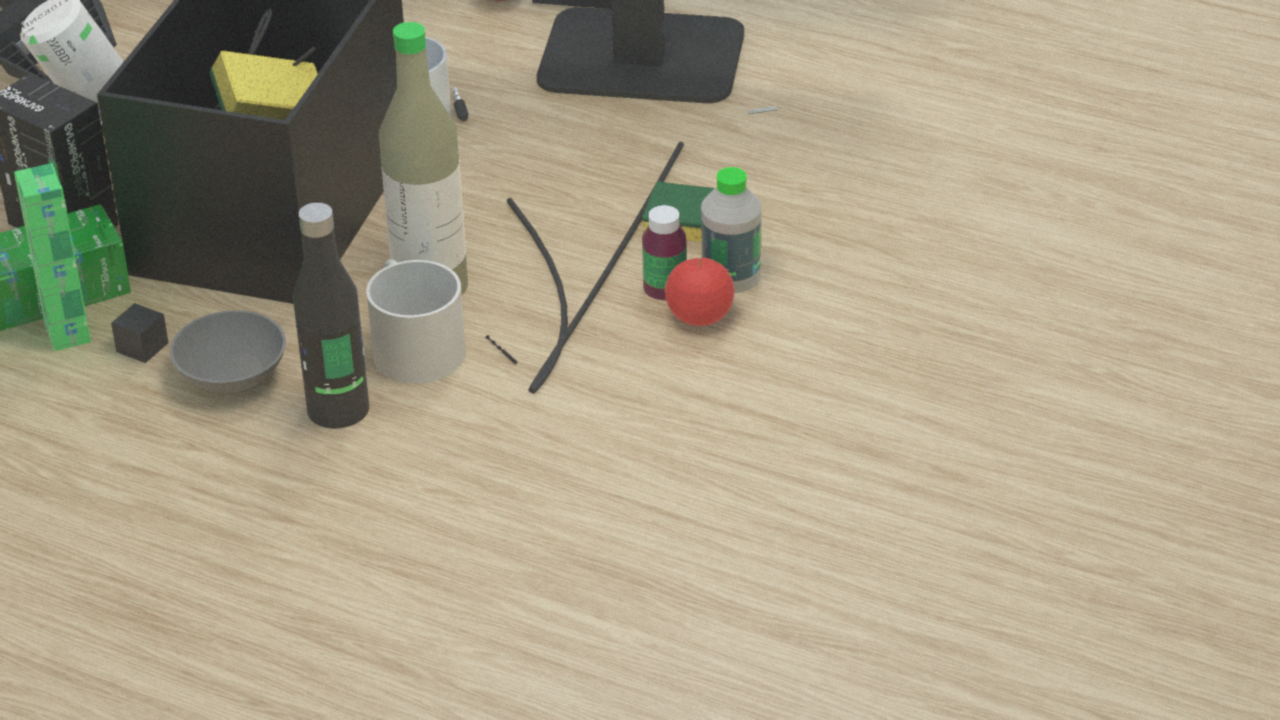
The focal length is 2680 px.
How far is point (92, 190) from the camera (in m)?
2.748
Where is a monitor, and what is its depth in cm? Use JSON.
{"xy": [641, 53], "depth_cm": 299.4}
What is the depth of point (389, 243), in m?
2.668
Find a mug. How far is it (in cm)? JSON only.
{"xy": [416, 321], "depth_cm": 254.3}
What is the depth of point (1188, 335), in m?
2.626
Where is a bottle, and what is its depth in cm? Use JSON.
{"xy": [662, 249], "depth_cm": 264.6}
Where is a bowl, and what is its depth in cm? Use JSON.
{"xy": [228, 350], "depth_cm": 262.7}
